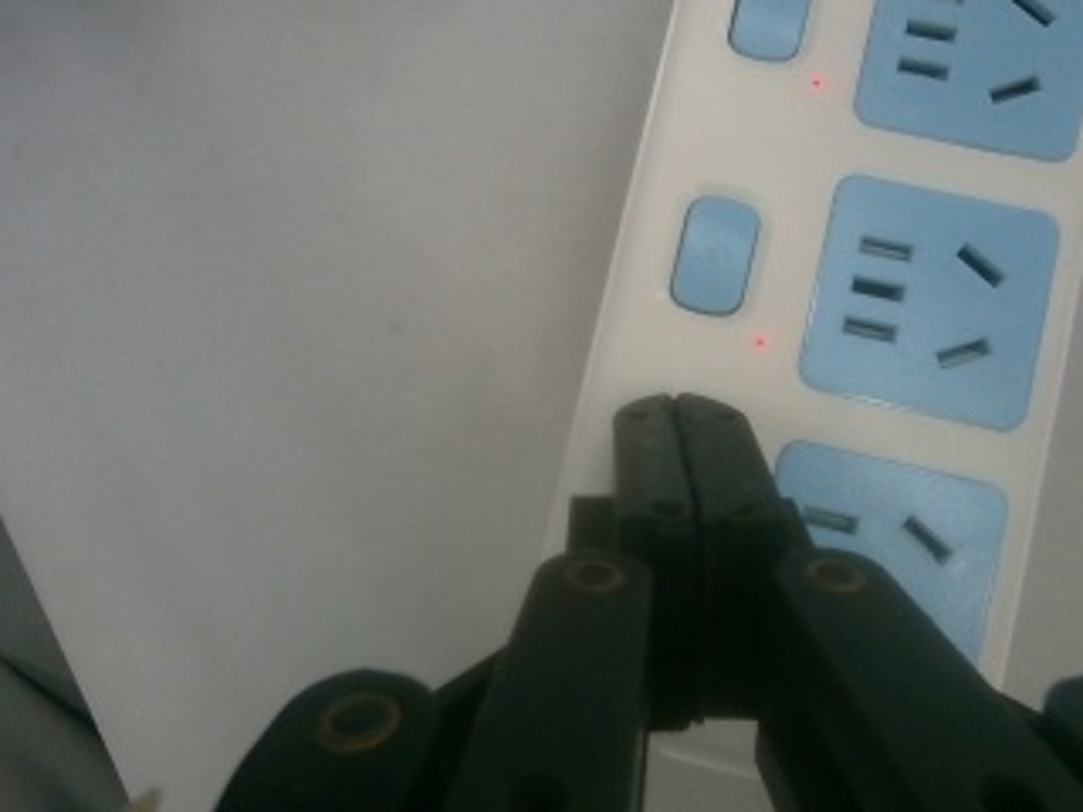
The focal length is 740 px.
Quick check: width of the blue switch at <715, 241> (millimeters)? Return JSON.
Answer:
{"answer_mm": 10}
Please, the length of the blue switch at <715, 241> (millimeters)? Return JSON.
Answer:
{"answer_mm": 18}
